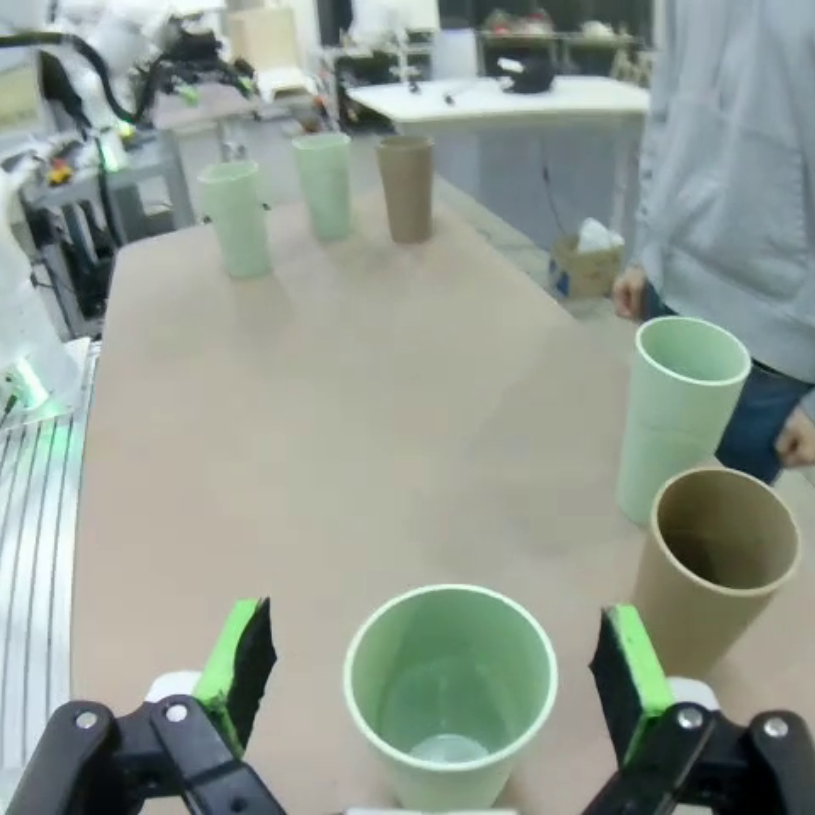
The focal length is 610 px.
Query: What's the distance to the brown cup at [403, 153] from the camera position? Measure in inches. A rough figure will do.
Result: 33
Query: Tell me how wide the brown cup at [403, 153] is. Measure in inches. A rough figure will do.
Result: 3
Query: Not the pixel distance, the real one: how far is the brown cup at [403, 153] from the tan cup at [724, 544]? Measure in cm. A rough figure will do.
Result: 72
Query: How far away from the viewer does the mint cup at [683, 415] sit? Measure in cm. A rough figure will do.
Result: 39
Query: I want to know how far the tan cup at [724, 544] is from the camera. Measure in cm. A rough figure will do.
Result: 33
